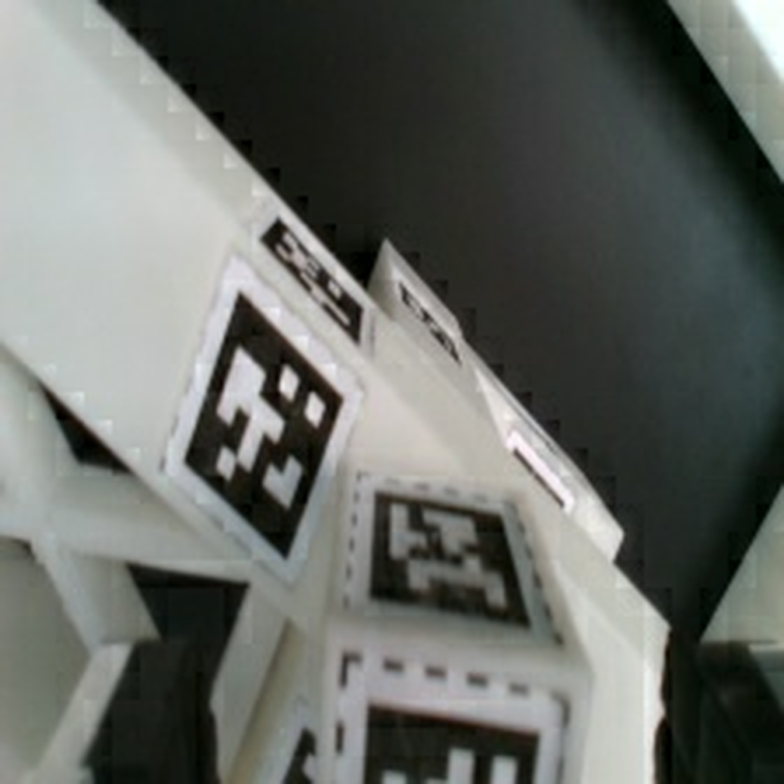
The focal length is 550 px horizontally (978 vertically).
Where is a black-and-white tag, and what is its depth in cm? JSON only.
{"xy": [264, 418], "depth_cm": 10.1}
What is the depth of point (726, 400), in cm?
20.3
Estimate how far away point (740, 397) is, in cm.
20.3
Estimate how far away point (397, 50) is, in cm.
17.8
